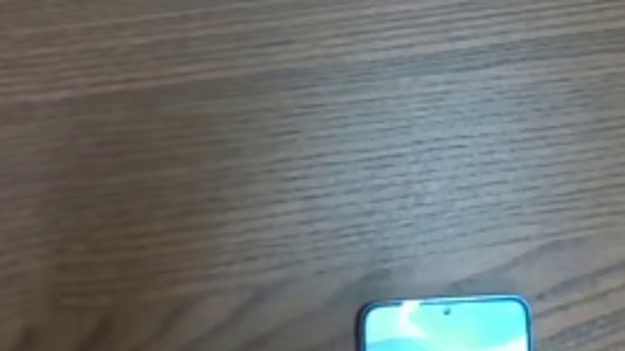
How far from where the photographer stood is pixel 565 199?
34.8 cm

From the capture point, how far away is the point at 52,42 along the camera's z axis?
351 millimetres

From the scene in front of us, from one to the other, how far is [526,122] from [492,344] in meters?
0.102

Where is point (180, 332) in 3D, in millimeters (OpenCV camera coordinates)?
(-54, 67, 341)

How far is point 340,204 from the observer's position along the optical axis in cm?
34.6

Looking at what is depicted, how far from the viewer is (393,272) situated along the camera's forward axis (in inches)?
13.54

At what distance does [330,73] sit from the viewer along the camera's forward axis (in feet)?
1.152

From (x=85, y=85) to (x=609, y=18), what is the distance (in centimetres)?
23.2

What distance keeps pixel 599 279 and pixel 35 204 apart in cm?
24.5

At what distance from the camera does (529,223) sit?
34.7 cm

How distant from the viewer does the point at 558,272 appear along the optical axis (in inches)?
13.59

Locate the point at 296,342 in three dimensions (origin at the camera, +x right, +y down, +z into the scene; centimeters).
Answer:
(-0.6, 7.2, 34.1)

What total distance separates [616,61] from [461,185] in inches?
3.71

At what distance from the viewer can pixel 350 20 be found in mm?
353

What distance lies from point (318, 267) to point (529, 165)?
10.5 cm

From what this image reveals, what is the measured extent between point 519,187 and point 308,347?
4.62 inches

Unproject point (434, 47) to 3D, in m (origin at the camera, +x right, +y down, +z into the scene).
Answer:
(0.055, -0.057, 0.353)

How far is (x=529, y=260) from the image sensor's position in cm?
34.5
